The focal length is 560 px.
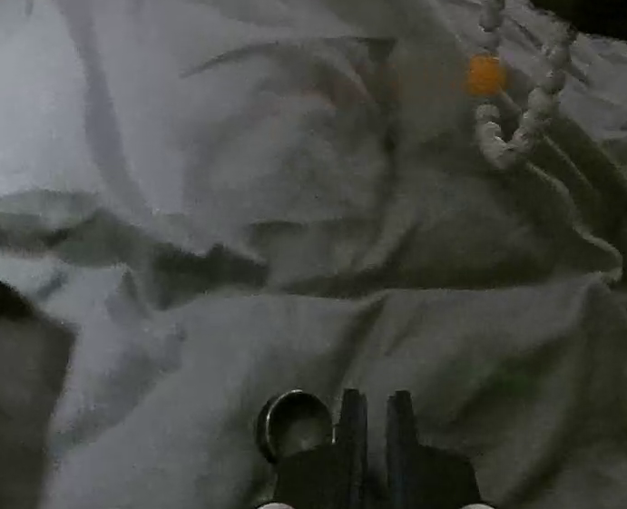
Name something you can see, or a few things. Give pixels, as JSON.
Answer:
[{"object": "bracelet", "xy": [520, 75]}, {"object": "dark ring", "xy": [294, 416]}]

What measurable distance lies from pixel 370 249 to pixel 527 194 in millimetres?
68

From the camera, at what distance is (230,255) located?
158mm

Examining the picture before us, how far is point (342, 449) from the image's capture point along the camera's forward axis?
4.27 inches

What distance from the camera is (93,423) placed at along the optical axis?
0.12 m

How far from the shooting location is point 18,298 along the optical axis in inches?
5.44

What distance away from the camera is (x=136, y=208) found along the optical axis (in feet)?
0.51

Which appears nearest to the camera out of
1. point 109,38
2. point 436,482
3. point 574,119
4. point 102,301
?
point 436,482

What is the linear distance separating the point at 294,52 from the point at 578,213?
4.90 inches

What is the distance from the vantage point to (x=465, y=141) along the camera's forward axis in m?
0.20

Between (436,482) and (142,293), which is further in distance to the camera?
(142,293)

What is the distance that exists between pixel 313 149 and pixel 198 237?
2.02 inches

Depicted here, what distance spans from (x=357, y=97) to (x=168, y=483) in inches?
5.63

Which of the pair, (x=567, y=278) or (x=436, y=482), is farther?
(x=567, y=278)

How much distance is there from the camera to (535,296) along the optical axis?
0.17 meters

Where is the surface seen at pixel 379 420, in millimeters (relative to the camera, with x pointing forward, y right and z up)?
(136, 16, -42)

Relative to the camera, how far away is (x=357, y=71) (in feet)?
0.66

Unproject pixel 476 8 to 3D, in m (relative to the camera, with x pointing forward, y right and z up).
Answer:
(0.257, 0.080, 0.126)
